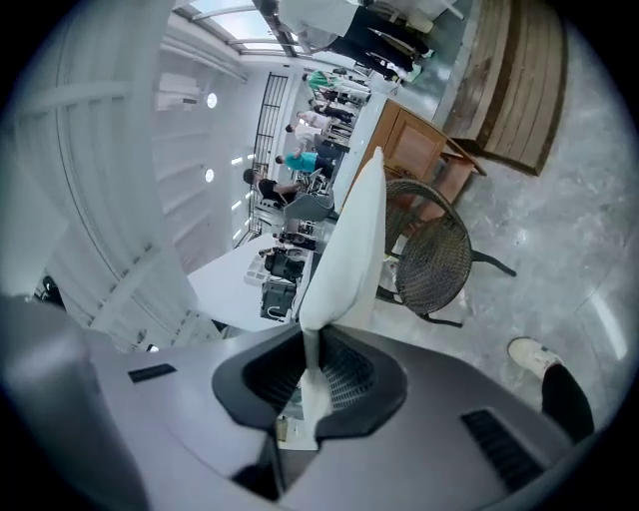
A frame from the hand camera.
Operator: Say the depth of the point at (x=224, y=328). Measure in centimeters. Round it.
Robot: The depth is 437 centimeters.
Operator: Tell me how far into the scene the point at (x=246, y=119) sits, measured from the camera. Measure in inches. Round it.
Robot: 174 inches.
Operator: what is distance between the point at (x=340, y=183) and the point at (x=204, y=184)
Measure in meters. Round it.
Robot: 6.17 meters
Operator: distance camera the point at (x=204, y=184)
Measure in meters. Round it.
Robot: It's about 4.59 meters away.
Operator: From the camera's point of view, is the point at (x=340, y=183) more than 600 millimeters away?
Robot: yes
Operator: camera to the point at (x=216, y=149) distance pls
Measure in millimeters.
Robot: It's 4454 millimeters away.
